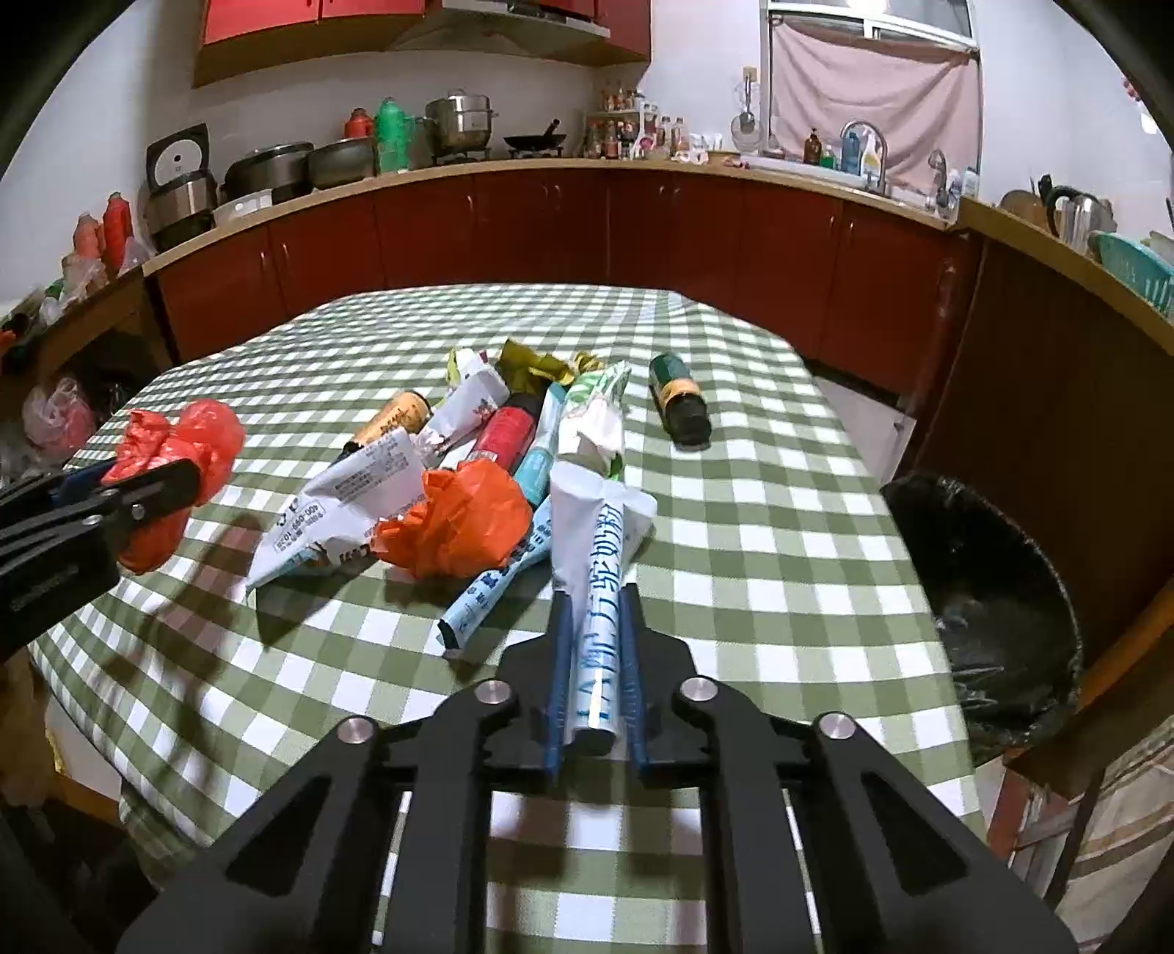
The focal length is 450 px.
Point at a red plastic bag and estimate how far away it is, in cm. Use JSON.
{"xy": [210, 435], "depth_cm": 14.3}
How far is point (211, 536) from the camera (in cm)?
18.3
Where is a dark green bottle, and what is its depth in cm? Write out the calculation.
Pixel: (679, 398)
Opposite edges: (658, 409), (700, 393)
Apparent span = √((700 - 658)² + (409 - 393)²) = 45 px
Real span ≈ 2.4 cm
Distance from the camera = focal length · real span / apparent span = 450 · 2.4 / 45 = 24.0 cm
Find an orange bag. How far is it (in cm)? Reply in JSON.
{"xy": [475, 514], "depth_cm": 14.6}
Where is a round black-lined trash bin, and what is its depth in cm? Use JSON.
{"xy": [943, 514], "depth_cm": 28.9}
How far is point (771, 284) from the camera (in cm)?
152.9
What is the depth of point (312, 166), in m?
0.896
